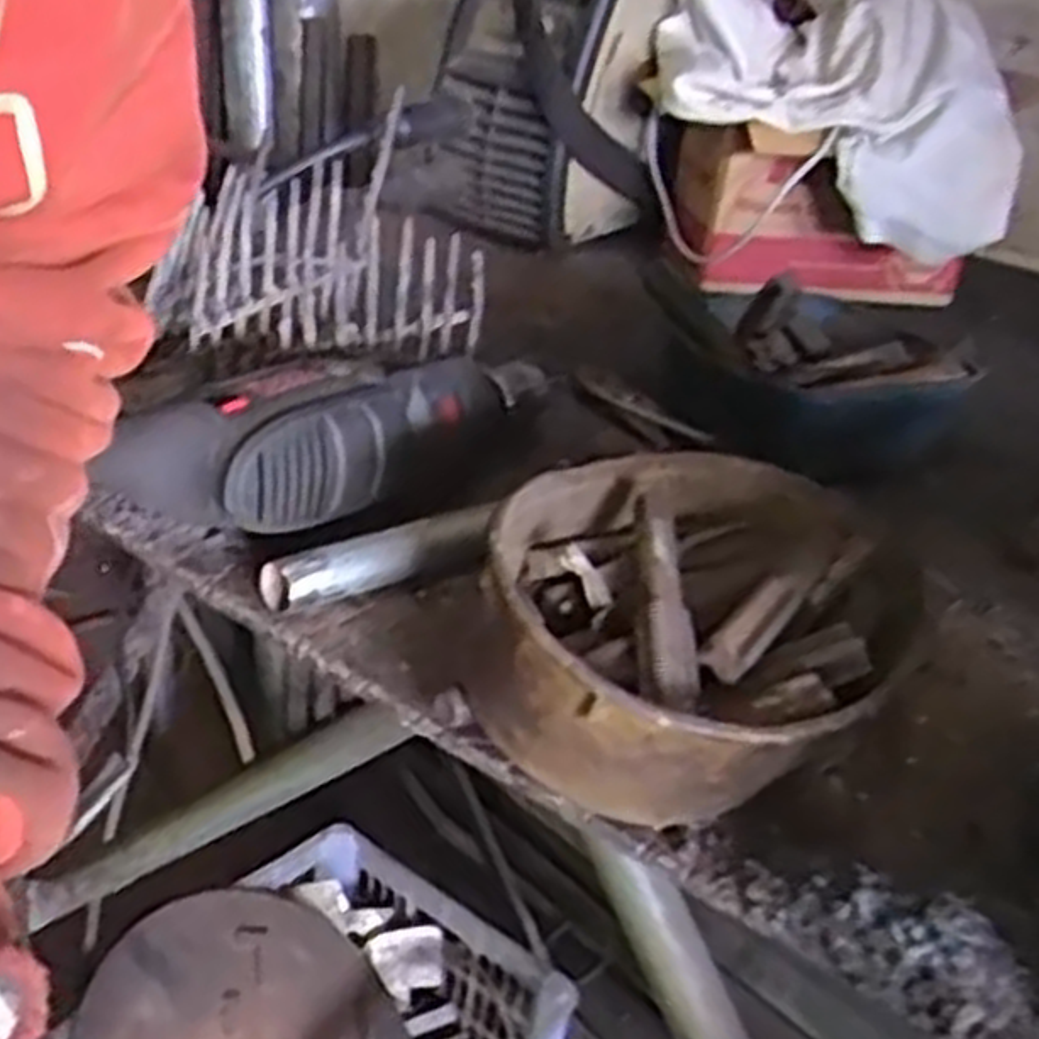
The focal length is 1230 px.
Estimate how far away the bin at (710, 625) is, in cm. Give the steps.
Opposite edges: (466, 631), (923, 631)
Actual size: about 17.2 cm
Size in pixels = 923 - 466 = 457 px
Distance = focal length * actual size / size in pixels = 1230 * 17.2 / 457 = 46.3 cm
